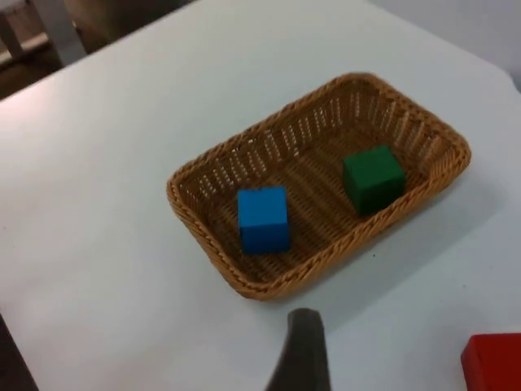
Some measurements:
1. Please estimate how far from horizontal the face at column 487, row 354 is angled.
approx. 3°
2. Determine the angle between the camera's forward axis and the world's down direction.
approx. 40°
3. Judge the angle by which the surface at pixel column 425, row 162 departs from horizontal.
approx. 67°
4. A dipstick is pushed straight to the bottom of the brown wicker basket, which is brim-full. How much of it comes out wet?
approx. 6 centimetres
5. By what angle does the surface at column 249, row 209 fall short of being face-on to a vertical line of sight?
approx. 0°
